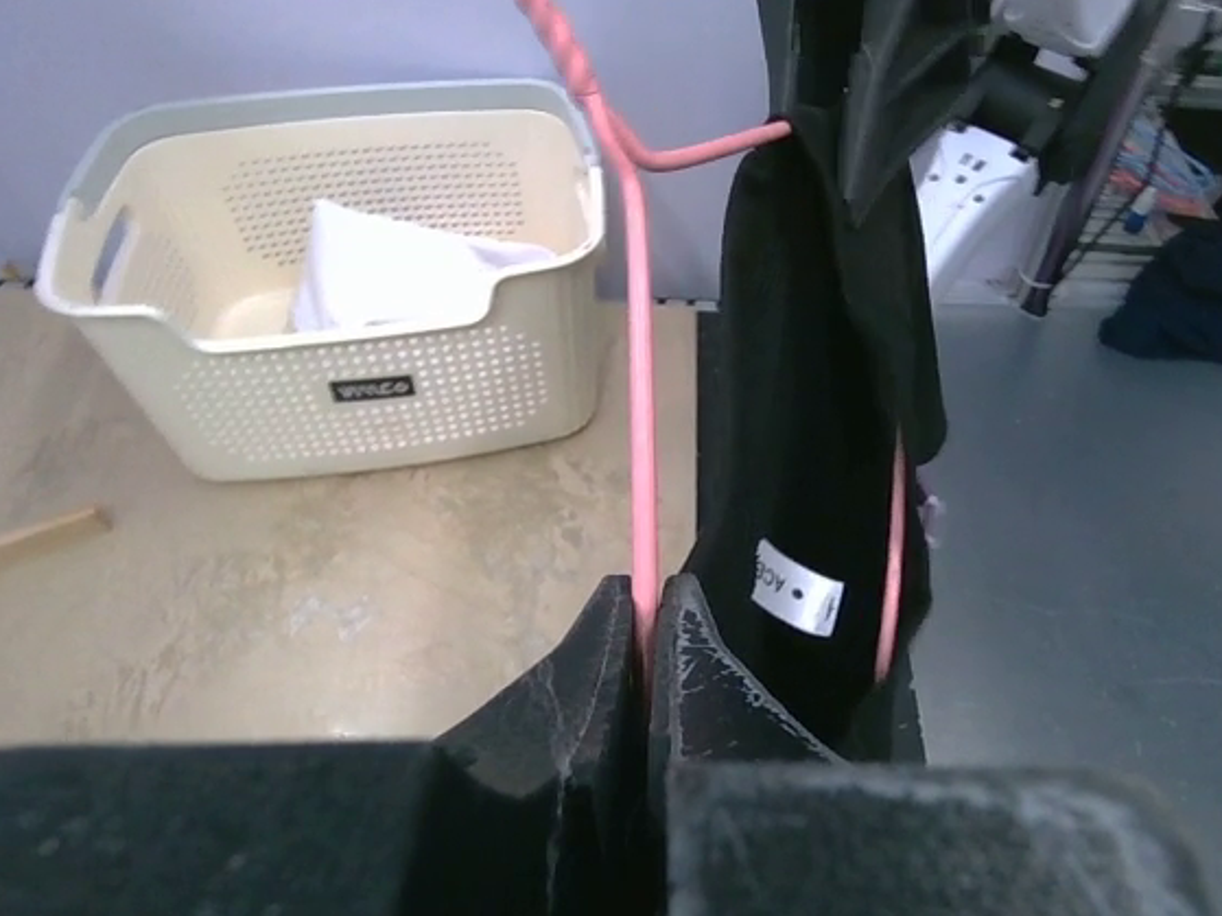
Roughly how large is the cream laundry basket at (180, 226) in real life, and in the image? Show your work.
Physical size ≈ 34.3 cm
Opposite edges: (45, 303), (597, 261)
Apparent size = √((597 - 45)² + (303 - 261)²) = 554 px
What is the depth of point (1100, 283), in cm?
86.4
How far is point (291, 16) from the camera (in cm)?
68.8
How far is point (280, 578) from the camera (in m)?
0.63
